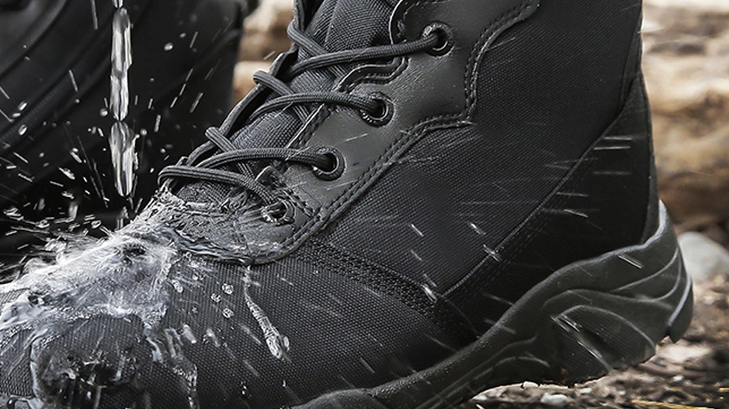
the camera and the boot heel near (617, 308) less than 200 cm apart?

Yep

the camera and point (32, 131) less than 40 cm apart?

Nope

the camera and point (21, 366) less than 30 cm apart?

Nope

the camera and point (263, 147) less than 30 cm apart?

Nope

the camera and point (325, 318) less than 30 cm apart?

Nope

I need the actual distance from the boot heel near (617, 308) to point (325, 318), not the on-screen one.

13.3 cm

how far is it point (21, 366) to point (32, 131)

22.2 cm

